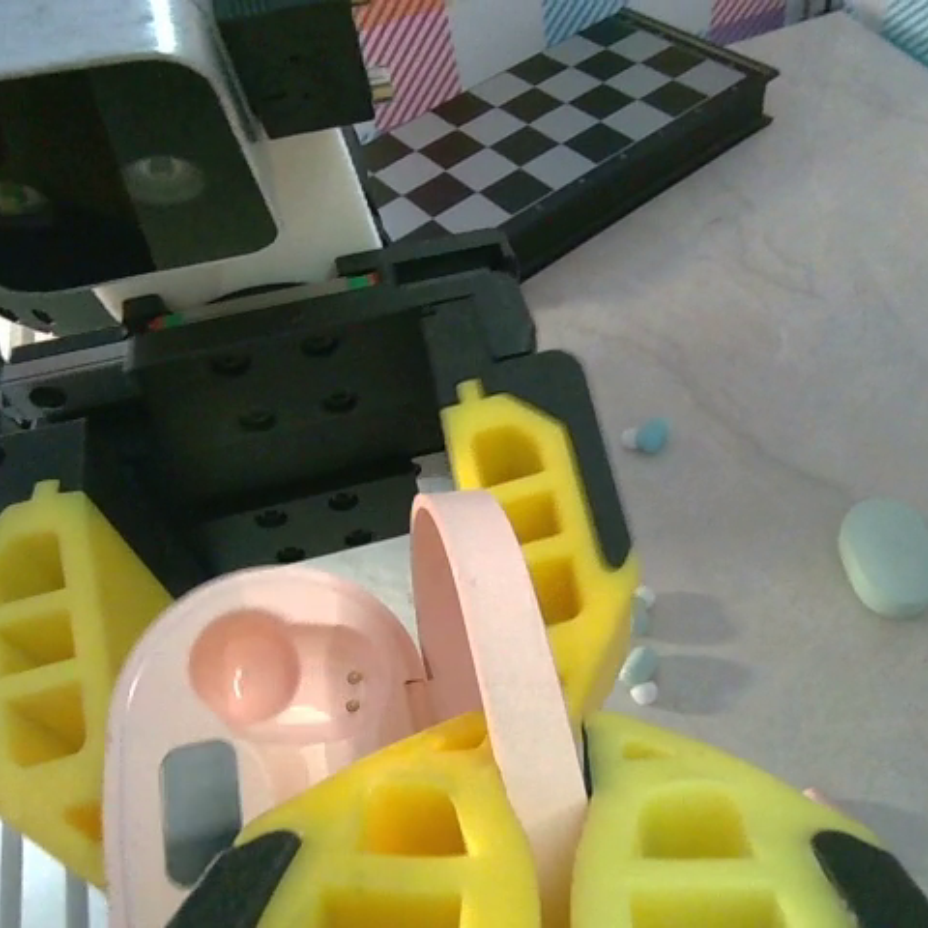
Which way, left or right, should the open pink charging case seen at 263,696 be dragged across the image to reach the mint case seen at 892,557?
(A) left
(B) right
B
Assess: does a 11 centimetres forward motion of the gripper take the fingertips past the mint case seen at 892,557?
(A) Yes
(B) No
B
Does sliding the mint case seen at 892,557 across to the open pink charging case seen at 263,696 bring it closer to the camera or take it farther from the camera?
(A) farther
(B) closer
B
